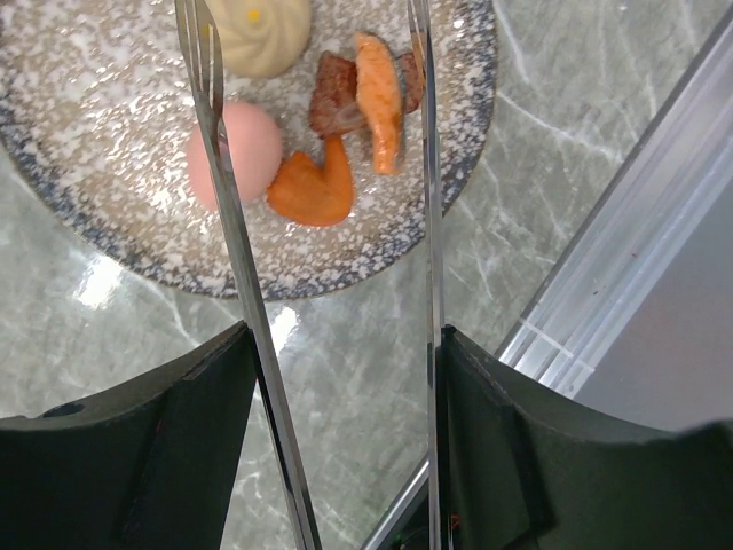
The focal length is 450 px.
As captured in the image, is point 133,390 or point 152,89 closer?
point 133,390

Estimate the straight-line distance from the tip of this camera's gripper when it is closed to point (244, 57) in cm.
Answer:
15.7

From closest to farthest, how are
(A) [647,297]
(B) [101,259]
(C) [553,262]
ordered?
(B) [101,259]
(C) [553,262]
(A) [647,297]

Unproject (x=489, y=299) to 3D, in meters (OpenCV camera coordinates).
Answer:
(0.095, 0.017, 0.342)

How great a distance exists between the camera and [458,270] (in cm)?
32.8

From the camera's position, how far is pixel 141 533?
77 mm

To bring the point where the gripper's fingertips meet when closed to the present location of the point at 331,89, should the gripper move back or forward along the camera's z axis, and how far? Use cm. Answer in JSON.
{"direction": "forward", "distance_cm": 9.7}

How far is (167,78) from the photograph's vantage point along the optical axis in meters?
0.241

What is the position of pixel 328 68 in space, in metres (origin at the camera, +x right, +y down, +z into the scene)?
(-0.020, -0.115, 0.244)

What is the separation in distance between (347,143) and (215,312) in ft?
0.449

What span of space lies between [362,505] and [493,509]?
320 mm

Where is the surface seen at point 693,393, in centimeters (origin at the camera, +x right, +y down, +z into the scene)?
(31.4, 11.1, 42.3)

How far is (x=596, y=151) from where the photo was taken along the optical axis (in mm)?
329

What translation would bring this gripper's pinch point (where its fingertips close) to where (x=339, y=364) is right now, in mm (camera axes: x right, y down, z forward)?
(-13, 45, 176)

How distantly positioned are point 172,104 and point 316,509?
310 mm

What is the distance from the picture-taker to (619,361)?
38.9 centimetres

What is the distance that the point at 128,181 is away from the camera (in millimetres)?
250

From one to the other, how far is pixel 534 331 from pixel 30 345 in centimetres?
35.1

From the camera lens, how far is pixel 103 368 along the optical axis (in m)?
0.285

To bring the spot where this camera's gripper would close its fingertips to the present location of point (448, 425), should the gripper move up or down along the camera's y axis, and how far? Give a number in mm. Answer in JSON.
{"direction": "down", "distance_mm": 25}

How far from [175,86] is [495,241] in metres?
0.230

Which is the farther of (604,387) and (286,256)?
(604,387)

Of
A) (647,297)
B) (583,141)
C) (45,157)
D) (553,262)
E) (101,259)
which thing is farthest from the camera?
(647,297)

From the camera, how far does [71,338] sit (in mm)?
275

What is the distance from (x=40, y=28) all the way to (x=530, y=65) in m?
0.284

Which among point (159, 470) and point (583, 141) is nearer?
point (159, 470)

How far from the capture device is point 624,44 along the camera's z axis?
31.1 cm
